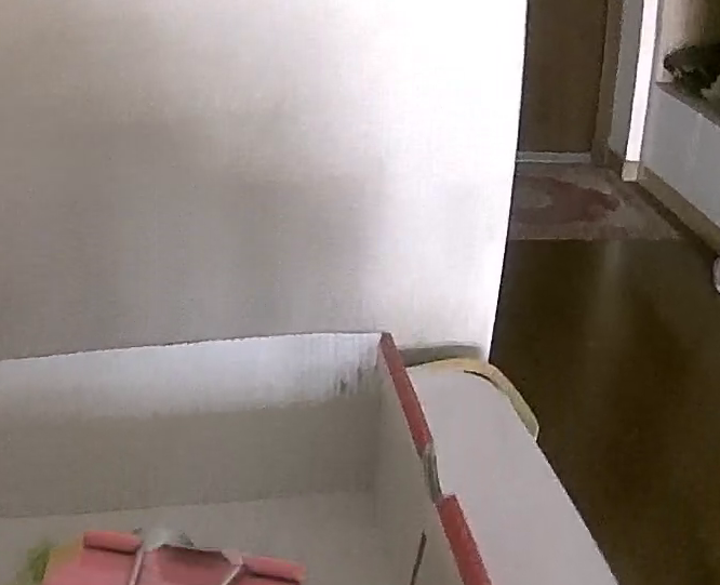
Of pixel 462,342 and pixel 39,16, the lower depth value goes to pixel 39,16.
For pixel 594,281 versus pixel 253,172, the deeper object is pixel 594,281.
Pixel 426,308 lies at roughly 1.39m from the camera.
The estimated depth of pixel 676,552 from the camera is 1.46m.
